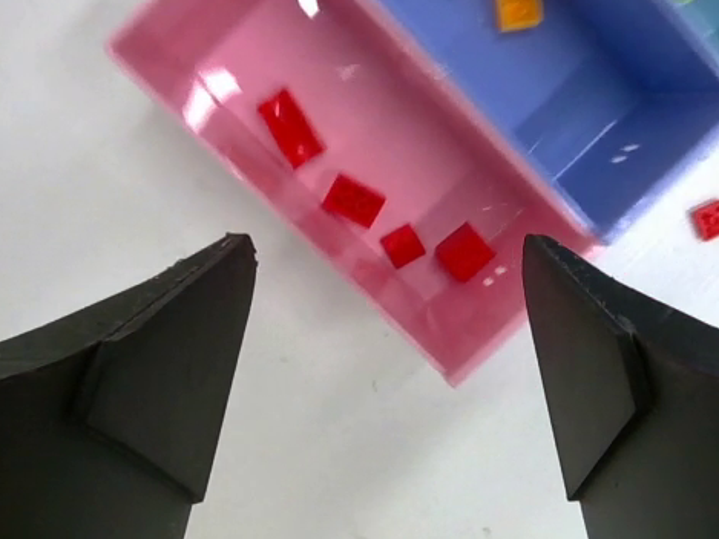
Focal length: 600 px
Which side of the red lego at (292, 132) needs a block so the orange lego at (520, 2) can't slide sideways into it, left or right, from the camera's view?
right

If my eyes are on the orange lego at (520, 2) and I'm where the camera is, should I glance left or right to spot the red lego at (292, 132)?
left

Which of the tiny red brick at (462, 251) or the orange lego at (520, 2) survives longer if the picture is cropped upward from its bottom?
the orange lego

